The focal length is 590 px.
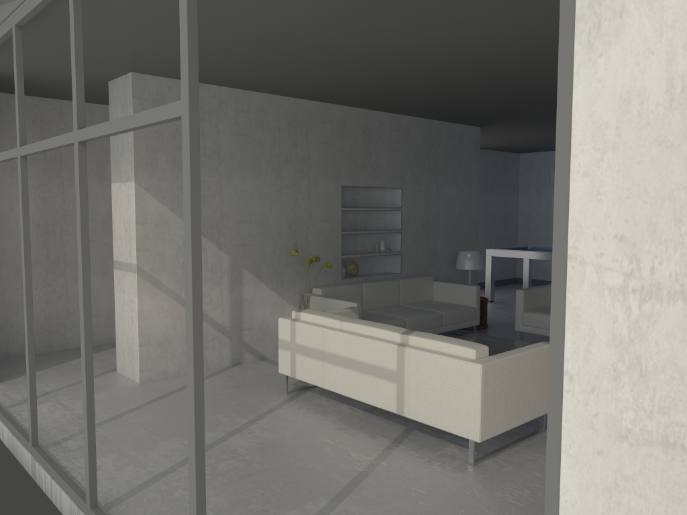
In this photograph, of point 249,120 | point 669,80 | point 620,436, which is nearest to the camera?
point 669,80

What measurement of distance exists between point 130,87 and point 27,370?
2376 millimetres

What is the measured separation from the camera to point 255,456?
3434mm

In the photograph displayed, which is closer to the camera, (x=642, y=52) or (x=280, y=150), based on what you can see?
(x=642, y=52)

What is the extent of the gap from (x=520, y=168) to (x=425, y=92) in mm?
6450

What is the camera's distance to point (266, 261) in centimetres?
564

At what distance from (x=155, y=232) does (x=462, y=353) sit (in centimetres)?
279

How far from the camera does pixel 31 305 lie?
11.2 ft

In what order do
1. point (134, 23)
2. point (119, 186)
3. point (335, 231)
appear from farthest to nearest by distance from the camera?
point (335, 231) → point (119, 186) → point (134, 23)

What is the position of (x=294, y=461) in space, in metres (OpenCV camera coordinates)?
(-0.28, 1.16, 3.37)

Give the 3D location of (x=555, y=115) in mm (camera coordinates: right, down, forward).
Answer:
(2405, -1615, 6740)

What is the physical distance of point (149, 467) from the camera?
10.8ft

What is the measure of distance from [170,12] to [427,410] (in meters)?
2.68

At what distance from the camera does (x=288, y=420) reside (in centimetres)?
403

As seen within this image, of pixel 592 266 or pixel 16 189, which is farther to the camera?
pixel 16 189

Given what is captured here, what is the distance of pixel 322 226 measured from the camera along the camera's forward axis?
6074 millimetres

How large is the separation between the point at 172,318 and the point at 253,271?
894 millimetres

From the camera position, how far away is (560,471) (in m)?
0.96

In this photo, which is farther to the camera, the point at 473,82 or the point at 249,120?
the point at 249,120

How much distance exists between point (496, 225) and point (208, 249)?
7.03 m

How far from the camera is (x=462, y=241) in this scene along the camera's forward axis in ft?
25.1

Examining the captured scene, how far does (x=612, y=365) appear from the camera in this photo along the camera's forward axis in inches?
34.9

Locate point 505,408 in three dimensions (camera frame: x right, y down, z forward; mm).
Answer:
(926, 861, 3400)
